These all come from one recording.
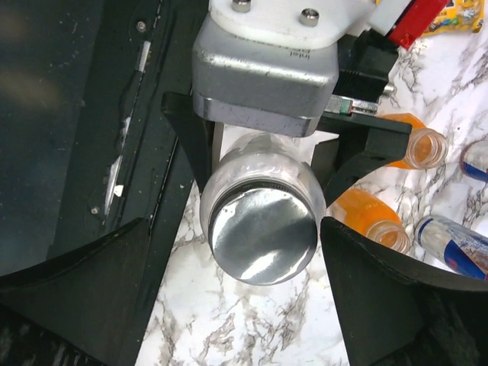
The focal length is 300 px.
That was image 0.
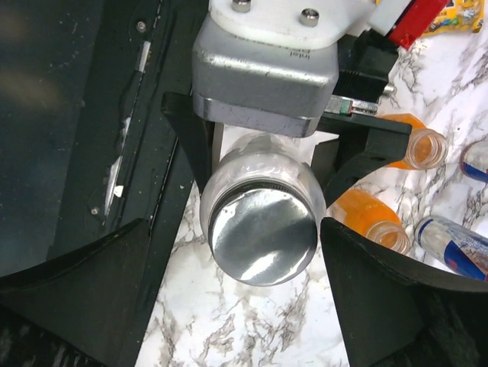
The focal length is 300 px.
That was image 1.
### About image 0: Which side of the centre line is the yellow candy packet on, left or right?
Right.

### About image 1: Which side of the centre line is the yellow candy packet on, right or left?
Right.

